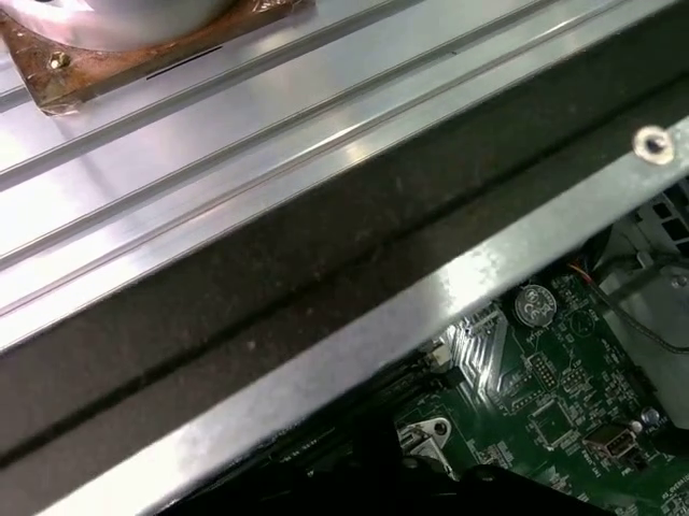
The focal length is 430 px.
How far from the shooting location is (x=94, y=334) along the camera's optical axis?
0.037 metres

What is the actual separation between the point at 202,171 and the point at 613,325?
8.61 inches

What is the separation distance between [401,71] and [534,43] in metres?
0.088

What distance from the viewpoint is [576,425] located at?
190mm

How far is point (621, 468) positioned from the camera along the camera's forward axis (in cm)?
18.8

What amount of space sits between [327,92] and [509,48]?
0.382ft

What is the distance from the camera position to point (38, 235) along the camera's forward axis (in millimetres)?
206

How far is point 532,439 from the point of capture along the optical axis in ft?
0.612

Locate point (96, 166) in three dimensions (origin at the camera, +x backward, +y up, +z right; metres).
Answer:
(-0.215, 0.050, -0.127)

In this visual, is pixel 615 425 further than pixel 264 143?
No

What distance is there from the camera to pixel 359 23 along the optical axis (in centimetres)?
24.7

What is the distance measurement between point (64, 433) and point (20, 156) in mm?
234

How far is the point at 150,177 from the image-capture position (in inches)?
8.54

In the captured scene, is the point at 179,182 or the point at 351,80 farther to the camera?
the point at 351,80

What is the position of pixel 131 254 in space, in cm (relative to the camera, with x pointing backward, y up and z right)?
(-20.9, 0.4, -10.5)

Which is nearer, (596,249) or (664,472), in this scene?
(664,472)

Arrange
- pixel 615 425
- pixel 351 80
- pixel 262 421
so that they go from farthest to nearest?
pixel 351 80
pixel 615 425
pixel 262 421

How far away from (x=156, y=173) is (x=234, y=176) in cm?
3.9

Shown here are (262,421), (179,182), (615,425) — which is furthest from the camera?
(179,182)

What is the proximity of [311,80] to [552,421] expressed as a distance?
212mm

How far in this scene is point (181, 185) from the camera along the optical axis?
8.60 inches

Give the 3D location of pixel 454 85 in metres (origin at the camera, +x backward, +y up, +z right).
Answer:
(-0.247, 0.104, 0.064)

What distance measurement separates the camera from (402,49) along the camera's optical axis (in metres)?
0.247
